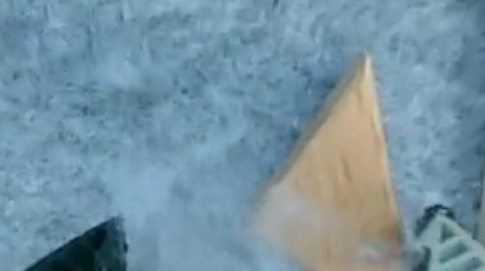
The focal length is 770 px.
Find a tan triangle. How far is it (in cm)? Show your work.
Pixel: (339, 198)
Edge pixels: (255, 210), (392, 185)
Size in pixels = √((392 - 255)² + (210 - 185)²) = 139 px
Physical size ≈ 2.2 cm
Depth = focal length × physical size / size in pixels = 770 × 2.2 / 139 = 12.2 cm
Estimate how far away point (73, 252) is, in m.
0.118
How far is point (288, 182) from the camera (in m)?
0.121
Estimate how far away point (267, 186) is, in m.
0.127
